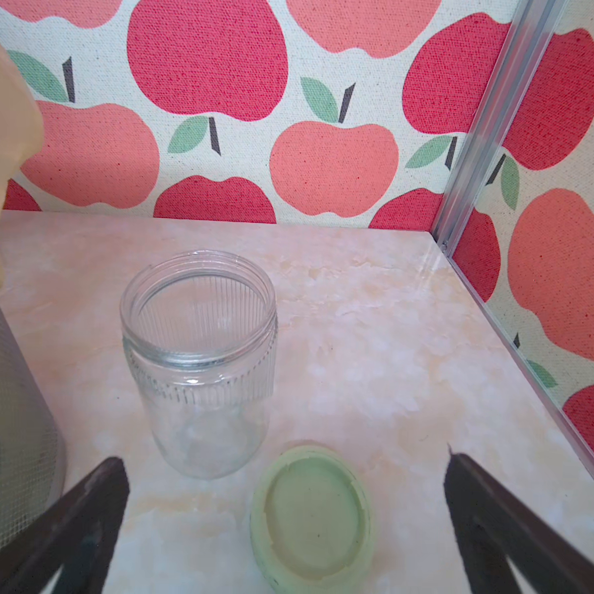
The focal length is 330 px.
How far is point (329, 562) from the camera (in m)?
0.200
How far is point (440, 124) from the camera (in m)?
0.473
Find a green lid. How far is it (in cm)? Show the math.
Location: (311, 514)
Opposite edges: (250, 519), (371, 519)
Size in the image = 371 − 250 = 121 px
True size ≈ 7.6 cm
Distance = focal length × true size / size in the image = 330 × 7.6 / 121 = 20.7 cm
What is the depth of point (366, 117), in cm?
45.8
